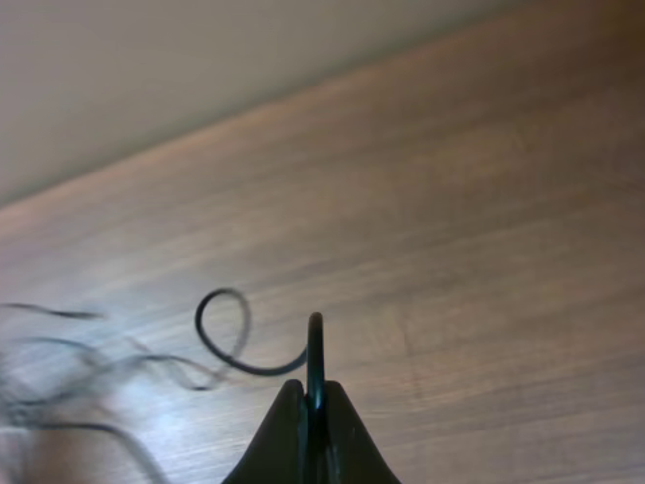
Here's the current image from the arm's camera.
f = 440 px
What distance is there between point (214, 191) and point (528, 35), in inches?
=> 15.8
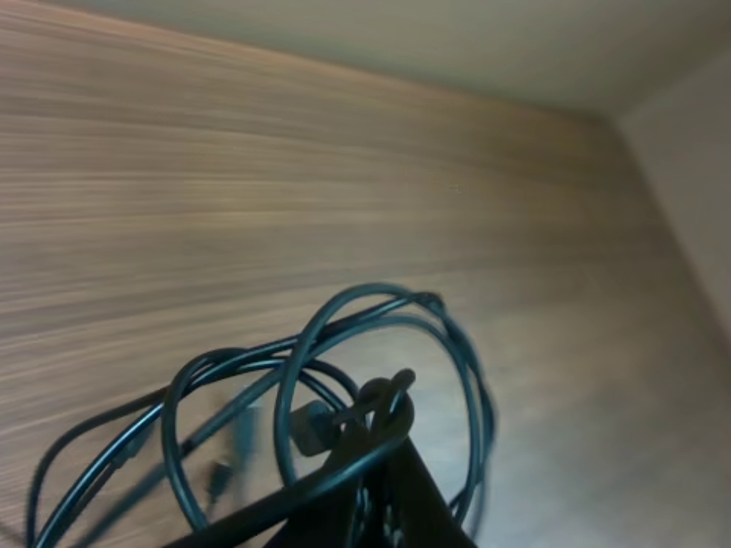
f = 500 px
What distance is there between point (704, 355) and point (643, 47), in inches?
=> 17.8
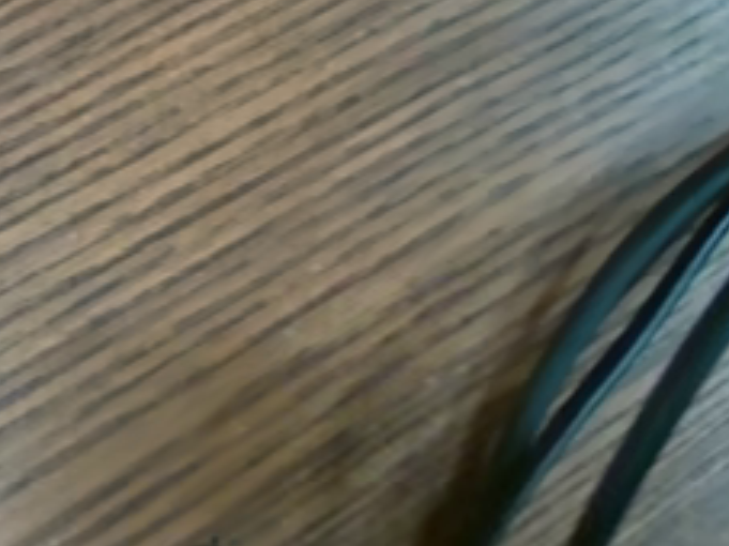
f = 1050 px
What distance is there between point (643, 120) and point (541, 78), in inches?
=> 0.6
